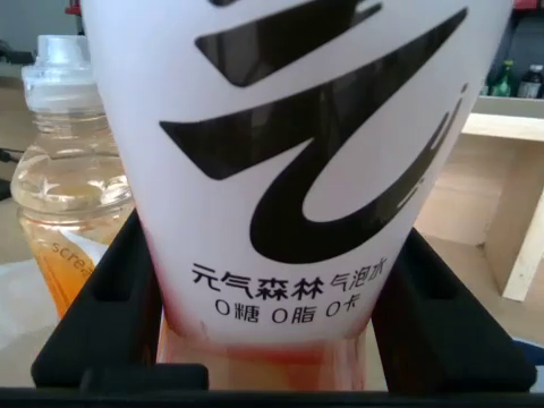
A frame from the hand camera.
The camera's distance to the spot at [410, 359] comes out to 8.2 centimeters.
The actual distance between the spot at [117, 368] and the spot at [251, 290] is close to 2.8 centimeters.
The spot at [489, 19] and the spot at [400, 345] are 6.6 centimeters apart.
